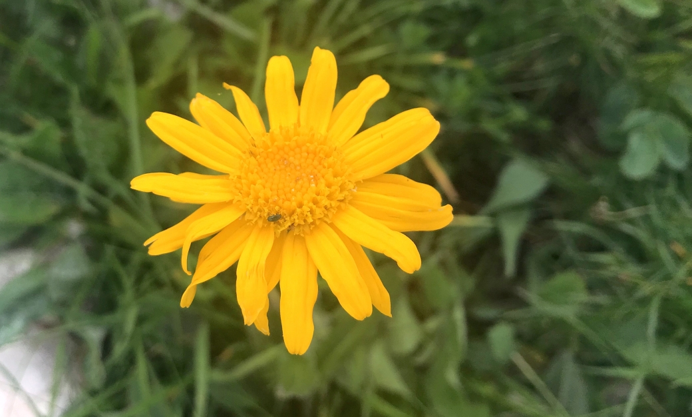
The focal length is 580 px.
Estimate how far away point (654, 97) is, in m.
0.16
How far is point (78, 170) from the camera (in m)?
0.18
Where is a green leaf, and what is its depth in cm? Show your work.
Pixel: (512, 235)
Endpoints: (506, 276), (516, 208)
Size in pixels = √((516 - 506)² + (276 - 208)²) = 69 px
Real size ≈ 2.0 cm
Distance from the camera = focal length × real size / size in pixels = 580 × 2.0 / 69 = 16.8 cm
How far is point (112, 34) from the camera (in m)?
0.18
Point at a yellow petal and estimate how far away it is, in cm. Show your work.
Pixel: (297, 294)
Endpoints: (297, 235), (298, 354)
Size in pixels = √((298 - 297)² + (354 - 235)²) = 119 px
Real size ≈ 2.3 cm
Distance from the camera = focal length × real size / size in pixels = 580 × 2.3 / 119 = 11.2 cm
